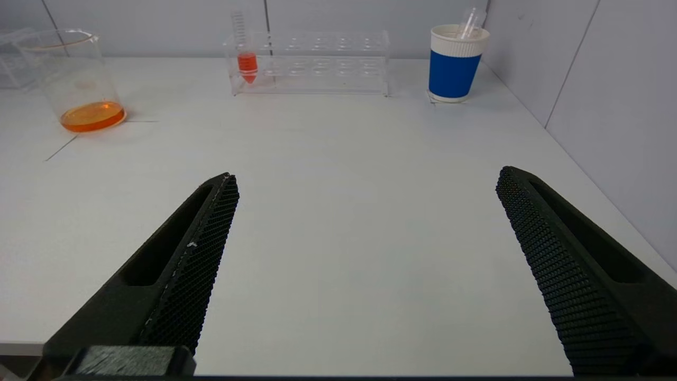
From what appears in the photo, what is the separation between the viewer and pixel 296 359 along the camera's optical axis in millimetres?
213

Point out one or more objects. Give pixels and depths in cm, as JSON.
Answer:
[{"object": "red-pigment tube", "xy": [246, 63], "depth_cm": 50.5}, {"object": "white table", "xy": [339, 222], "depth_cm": 30.7}]

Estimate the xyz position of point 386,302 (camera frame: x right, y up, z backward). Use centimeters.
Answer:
(3.2, -7.6, -24.3)

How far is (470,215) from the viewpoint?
31.5 centimetres

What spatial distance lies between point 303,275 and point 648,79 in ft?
1.100

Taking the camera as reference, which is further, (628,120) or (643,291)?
(628,120)

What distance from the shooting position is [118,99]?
45.4cm

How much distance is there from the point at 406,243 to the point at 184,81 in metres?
0.471

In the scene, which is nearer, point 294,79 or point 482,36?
point 482,36

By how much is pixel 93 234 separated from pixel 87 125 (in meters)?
0.204

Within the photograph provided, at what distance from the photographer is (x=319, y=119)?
45.8 centimetres

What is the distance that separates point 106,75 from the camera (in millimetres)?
429

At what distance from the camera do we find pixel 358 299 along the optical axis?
0.809ft

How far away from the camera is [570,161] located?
0.385m

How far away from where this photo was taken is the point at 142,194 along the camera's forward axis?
337 mm

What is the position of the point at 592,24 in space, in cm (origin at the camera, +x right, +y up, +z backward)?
(26.4, 17.9, -35.8)

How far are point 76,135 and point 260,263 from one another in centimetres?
33.6

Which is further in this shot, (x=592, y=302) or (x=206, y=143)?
(x=206, y=143)
